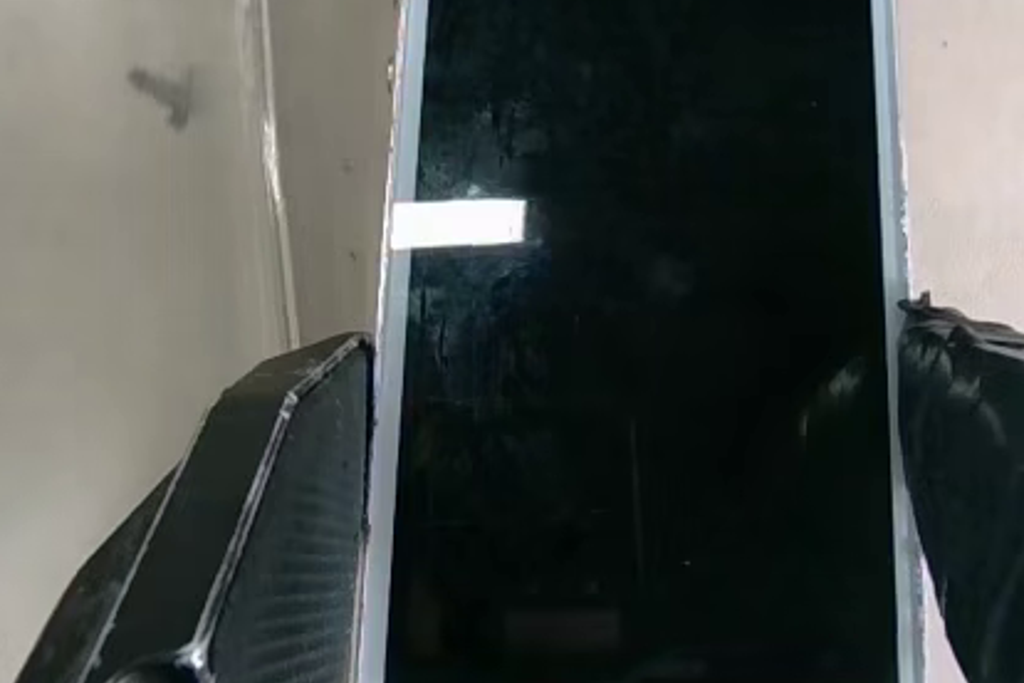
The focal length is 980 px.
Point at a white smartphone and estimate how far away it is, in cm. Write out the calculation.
Location: (641, 305)
Endpoints: (379, 314), (901, 314)
Span in pixels = 901 − 379 = 522 px
True span ≈ 5.4 cm
Distance from the camera = focal length × true span / span in pixels = 980 × 5.4 / 522 = 10.1 cm
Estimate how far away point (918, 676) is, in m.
0.094
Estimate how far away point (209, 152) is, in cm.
11.7
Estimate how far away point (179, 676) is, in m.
0.058
